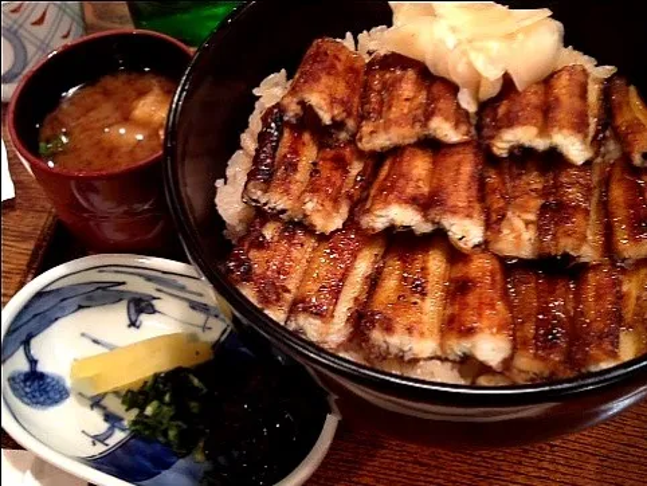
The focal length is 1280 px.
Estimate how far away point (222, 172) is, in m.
0.456
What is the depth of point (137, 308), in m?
0.491
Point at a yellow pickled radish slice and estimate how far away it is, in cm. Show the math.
Pixel: (137, 363)
Edge pixels: (71, 380), (210, 344)
Size in pixels = sqrt((210 - 71)^2 + (380 - 344)^2) = 144 px
Real size ≈ 5.2 cm
Depth = focal length * real size / size in pixels = 1280 * 5.2 / 144 = 46.2 cm
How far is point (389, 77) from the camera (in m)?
0.431
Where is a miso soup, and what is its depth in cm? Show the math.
Pixel: (108, 122)
Edge pixels: (40, 153), (173, 90)
Size in pixels = sqrt((173 - 40)^2 + (153 - 90)^2) = 147 px
Real size ≈ 5.7 cm
Depth = focal length * real size / size in pixels = 1280 * 5.7 / 147 = 49.6 cm
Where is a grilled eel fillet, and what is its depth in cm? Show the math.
Pixel: (305, 175)
Edge pixels: (257, 151), (356, 200)
Size in pixels = sqrt((356 - 257)^2 + (200 - 151)^2) = 110 px
Real size ≈ 3.7 cm
Depth = focal length * real size / size in pixels = 1280 * 3.7 / 110 = 43.1 cm
